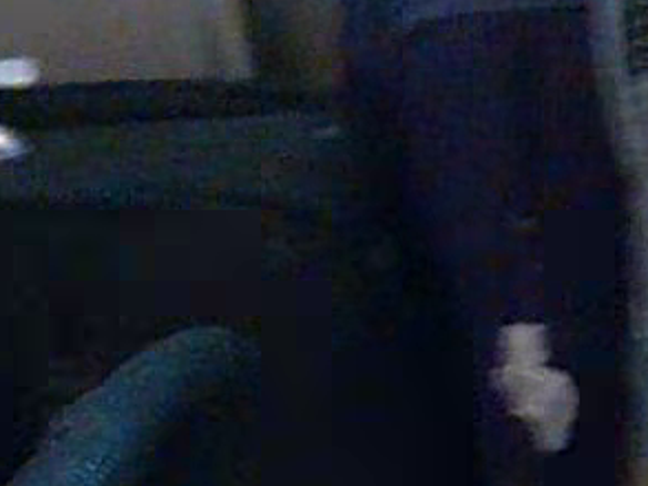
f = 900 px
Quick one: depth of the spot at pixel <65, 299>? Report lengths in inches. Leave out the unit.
21.7

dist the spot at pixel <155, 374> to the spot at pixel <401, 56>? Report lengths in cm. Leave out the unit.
62.4

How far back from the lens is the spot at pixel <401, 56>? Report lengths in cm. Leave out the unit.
68.9

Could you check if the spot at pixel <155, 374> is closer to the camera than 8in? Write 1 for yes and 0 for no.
1

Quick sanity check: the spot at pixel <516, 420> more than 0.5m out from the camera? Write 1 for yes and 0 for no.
1

